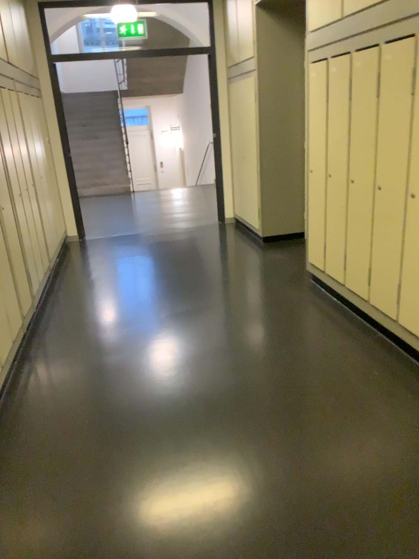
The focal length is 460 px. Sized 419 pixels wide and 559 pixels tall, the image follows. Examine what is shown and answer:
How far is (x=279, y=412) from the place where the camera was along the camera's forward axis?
2.35m

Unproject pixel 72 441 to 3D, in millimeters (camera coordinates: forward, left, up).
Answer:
(2252, 672, -825)

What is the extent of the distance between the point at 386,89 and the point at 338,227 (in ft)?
3.60

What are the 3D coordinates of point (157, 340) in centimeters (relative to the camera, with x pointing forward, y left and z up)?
(320, 36, -47)

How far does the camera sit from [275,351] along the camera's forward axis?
9.68ft

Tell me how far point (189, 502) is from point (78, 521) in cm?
44

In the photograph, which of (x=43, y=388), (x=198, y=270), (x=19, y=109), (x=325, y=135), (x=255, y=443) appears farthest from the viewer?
(x=198, y=270)

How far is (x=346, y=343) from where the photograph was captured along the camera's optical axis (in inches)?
118

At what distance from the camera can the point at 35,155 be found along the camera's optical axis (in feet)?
13.3

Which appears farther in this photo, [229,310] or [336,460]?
[229,310]

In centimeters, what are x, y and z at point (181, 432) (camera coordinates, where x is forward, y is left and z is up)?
(227, 14, -79)

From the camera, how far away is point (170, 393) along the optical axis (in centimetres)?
259

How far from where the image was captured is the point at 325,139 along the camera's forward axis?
11.2 feet

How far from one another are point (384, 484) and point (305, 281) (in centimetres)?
238

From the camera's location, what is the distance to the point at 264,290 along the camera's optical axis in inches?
156

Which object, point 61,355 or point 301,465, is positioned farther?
point 61,355

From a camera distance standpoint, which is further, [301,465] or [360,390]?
[360,390]

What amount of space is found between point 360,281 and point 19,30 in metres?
3.49

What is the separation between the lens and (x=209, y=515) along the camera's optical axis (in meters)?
1.78

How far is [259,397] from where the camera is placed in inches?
98.2

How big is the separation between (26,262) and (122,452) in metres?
1.82

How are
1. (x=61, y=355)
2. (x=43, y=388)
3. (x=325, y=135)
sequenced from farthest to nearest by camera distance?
1. (x=325, y=135)
2. (x=61, y=355)
3. (x=43, y=388)

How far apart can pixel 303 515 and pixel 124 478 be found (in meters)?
0.77
